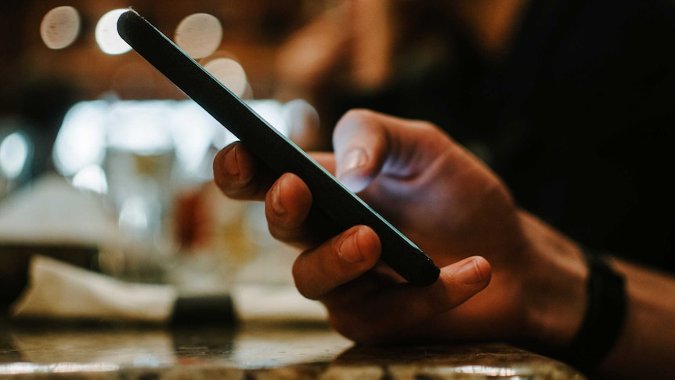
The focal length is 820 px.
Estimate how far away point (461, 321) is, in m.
0.370
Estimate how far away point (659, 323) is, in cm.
47.5
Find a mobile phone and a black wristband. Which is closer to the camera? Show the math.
Mobile phone: at (275, 148), depth: about 29.3 cm
Black wristband: at (599, 316), depth: about 43.0 cm
Comparison: 29.3 < 43.0
Answer: mobile phone
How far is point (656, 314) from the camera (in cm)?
47.8
